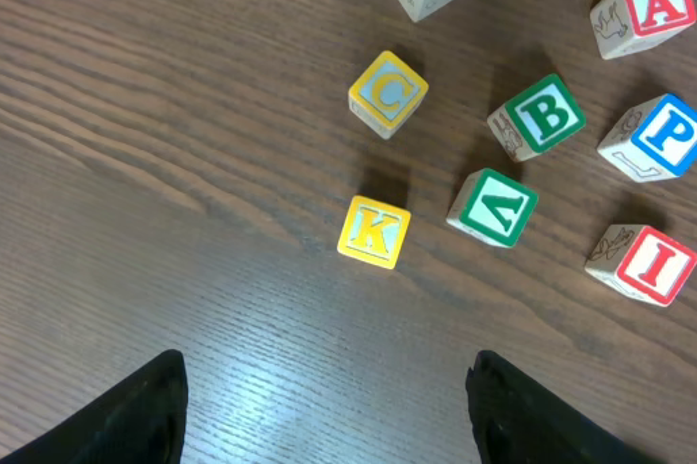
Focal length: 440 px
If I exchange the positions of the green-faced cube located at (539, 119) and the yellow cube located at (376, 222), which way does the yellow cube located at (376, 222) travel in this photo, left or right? right
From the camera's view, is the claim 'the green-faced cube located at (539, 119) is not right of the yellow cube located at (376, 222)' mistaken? yes
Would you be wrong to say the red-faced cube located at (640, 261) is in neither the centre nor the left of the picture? no
